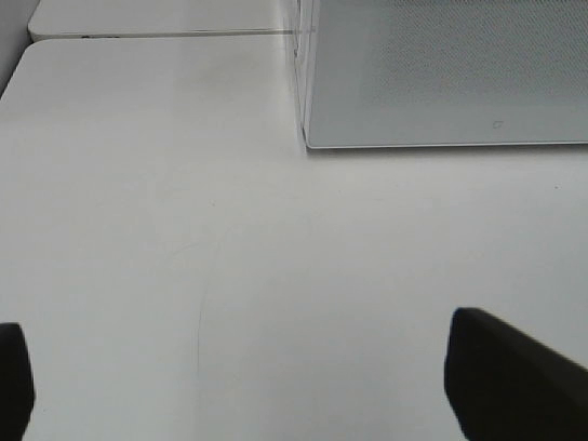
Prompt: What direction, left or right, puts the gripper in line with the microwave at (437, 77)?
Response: right

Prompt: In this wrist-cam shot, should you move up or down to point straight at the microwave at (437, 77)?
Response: up

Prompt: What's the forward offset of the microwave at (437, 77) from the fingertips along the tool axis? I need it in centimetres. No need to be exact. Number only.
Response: 39

